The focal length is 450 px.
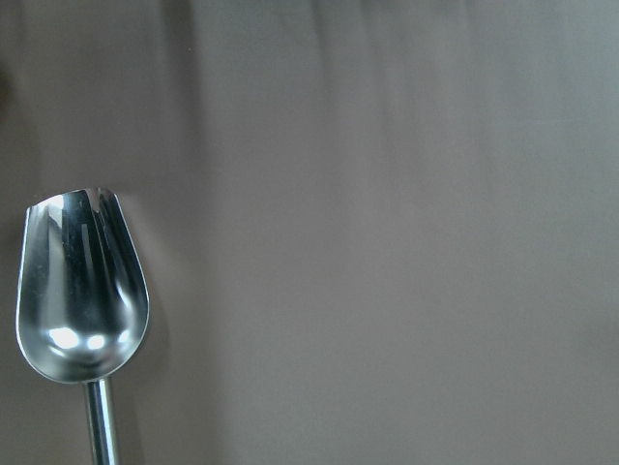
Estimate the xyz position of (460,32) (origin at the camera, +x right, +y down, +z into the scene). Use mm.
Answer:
(127, -167, 377)

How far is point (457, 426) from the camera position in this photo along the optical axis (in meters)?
0.378

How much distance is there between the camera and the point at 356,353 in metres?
0.375

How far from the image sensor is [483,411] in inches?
14.89

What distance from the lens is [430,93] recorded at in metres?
0.376

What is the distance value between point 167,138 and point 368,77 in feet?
0.570

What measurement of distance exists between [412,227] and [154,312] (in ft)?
0.742

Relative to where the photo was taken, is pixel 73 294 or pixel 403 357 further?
pixel 403 357

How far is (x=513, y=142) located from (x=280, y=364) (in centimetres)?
27.1

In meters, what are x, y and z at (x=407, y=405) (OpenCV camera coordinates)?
(0.082, 0.147, 0.376)

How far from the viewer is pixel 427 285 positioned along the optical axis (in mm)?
377

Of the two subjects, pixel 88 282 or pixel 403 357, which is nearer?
pixel 88 282

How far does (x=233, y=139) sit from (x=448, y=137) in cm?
18.0

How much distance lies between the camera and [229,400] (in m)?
0.372

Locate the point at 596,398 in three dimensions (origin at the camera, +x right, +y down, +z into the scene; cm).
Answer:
(24.5, 14.3, 38.1)

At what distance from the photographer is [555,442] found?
1.248 feet

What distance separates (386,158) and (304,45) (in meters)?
0.117

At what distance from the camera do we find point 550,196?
380 mm

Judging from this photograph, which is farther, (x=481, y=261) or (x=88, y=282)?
(x=481, y=261)

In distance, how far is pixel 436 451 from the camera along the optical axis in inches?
14.85

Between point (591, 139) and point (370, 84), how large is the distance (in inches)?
7.65
